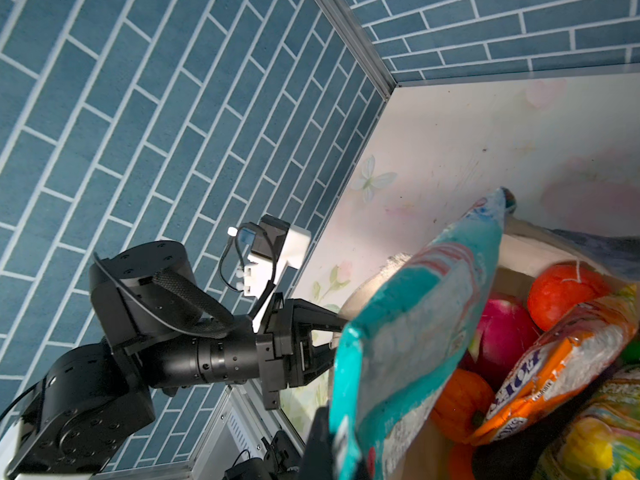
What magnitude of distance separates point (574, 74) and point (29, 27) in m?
0.748

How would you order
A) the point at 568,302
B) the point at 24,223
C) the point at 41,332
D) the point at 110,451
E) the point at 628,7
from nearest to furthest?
the point at 110,451 → the point at 568,302 → the point at 628,7 → the point at 24,223 → the point at 41,332

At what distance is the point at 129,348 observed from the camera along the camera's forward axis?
8.76 inches

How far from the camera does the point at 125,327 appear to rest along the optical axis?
221mm

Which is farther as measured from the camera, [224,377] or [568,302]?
[568,302]

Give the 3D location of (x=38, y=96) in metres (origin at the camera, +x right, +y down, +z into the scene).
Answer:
(-0.368, -0.175, 0.401)

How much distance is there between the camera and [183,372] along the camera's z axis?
0.816 ft

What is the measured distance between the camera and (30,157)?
41.0cm

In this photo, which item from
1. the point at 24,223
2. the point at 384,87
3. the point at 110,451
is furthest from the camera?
the point at 384,87

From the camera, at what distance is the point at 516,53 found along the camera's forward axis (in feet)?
1.621

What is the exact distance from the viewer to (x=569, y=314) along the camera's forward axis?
0.230 meters

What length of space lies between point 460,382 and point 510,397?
76 millimetres

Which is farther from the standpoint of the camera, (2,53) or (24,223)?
(24,223)

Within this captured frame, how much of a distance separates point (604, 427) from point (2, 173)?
2.228 ft

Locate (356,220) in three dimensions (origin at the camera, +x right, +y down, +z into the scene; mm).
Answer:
(82, -37, 627)

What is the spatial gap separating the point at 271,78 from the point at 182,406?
695 mm

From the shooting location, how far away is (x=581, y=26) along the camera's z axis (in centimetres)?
40.6

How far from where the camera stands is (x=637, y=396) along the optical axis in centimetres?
18.8

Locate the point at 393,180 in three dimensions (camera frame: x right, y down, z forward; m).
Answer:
(0.153, -0.113, 0.601)

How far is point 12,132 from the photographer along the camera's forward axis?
39.4 centimetres

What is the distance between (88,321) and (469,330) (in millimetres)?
607

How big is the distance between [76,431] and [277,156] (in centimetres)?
52.3
